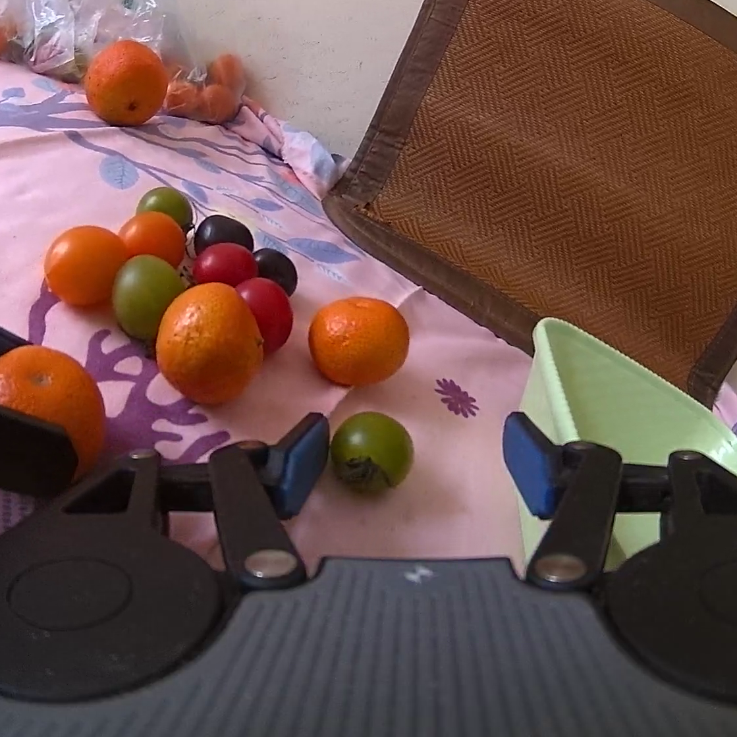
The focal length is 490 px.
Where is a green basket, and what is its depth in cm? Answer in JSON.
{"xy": [585, 390], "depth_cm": 25.5}
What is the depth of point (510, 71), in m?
0.365
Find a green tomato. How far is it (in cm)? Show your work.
Pixel: (373, 450)
Edges: (371, 411), (371, 491)
Apparent size = 491 - 411 = 80 px
Physical size ≈ 2.6 cm
Distance from the camera = focal length * physical size / apparent size = 490 * 2.6 / 80 = 15.9 cm
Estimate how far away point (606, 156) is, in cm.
36.2
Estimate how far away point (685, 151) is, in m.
0.342
